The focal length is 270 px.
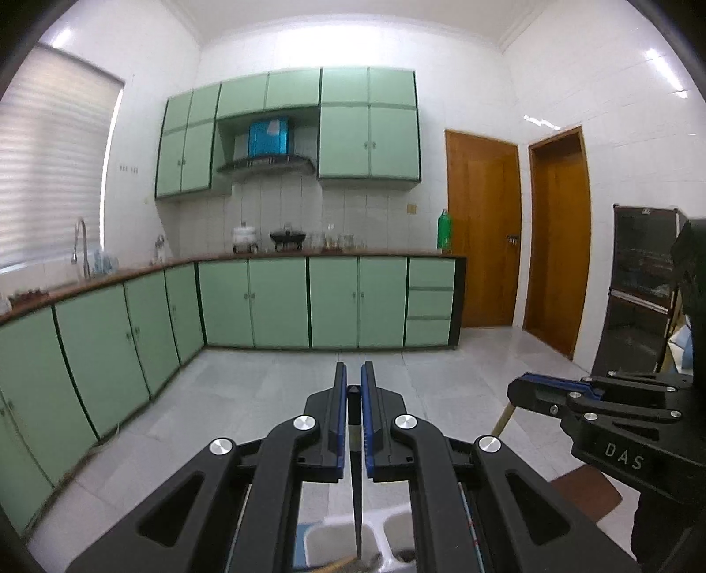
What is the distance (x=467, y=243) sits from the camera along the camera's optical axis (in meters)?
2.42

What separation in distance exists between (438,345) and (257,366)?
1411 mm

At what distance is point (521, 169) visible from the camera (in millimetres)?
2226

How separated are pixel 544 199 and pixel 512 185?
386 millimetres

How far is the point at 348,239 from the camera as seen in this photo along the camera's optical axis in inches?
78.62

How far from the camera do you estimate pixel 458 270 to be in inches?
76.01

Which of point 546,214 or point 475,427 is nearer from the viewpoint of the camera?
point 475,427

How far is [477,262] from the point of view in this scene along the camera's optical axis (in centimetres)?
246.2

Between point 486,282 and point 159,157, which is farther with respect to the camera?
point 486,282

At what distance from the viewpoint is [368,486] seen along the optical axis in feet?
2.76

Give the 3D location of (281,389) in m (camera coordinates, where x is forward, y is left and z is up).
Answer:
(1.560, 0.437, -0.556)

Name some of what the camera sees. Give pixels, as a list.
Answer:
- black chopstick [355,485]
- white cups [329,545]

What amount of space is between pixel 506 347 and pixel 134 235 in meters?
3.34

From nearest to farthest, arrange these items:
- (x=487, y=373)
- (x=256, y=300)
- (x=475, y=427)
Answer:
(x=475, y=427) < (x=487, y=373) < (x=256, y=300)

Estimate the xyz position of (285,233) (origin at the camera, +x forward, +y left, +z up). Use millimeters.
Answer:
(2050, 527, 518)

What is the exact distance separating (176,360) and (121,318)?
0.63 meters

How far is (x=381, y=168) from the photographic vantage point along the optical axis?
184.1 centimetres

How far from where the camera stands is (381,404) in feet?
0.31
